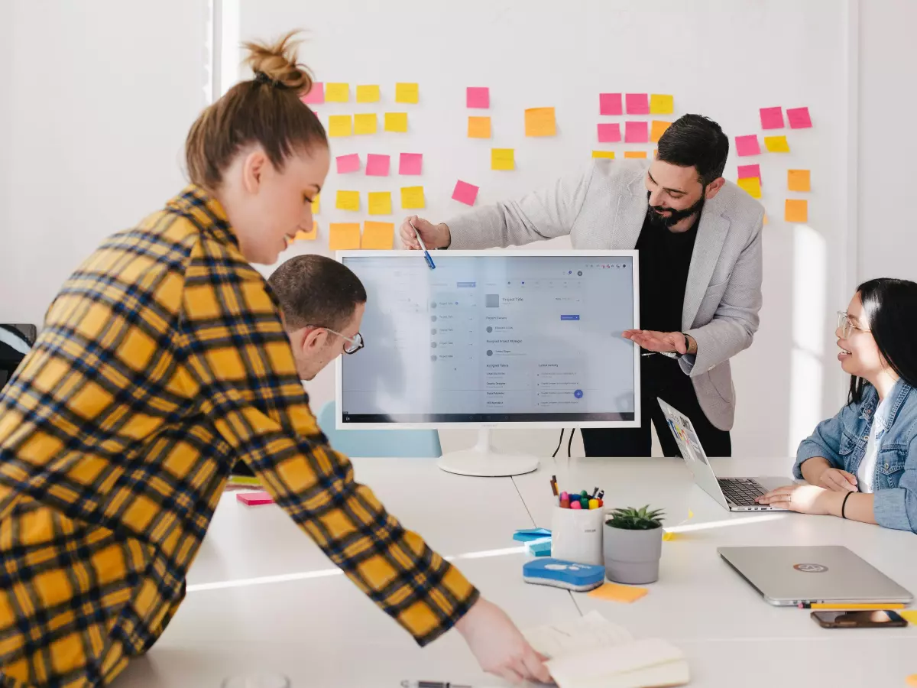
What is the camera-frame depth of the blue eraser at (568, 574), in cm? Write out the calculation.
Edge pixels: (522, 568), (604, 580)
True size across the view: about 11.6 cm
Size in the image = sqrt((604 - 522)^2 + (580 - 568)^2) = 83 px
Focal length: about 900 px
Depth = focal length * true size / size in the image = 900 * 11.6 / 83 = 125.8 cm
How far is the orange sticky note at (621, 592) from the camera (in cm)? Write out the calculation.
Edge pixels: (593, 589), (644, 596)
True size across the view: about 7.1 cm
Size in the image = sqrt((644 - 593)^2 + (596 - 589)^2) = 51 px
Depth = focal length * true size / size in the image = 900 * 7.1 / 51 = 125.3 cm
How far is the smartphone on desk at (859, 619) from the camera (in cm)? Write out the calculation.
Edge pixels: (813, 619), (905, 619)
True size across the view: about 11.5 cm
Size in the image = 905 - 813 = 92 px
Depth = focal length * true size / size in the image = 900 * 11.5 / 92 = 112.5 cm
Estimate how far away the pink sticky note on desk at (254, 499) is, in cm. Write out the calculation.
Edge pixels: (237, 499), (271, 497)
True size across the view: about 6.7 cm
Size in the image = sqrt((271 - 237)^2 + (499 - 497)^2) = 34 px
Depth = focal length * true size / size in the image = 900 * 6.7 / 34 = 177.4 cm
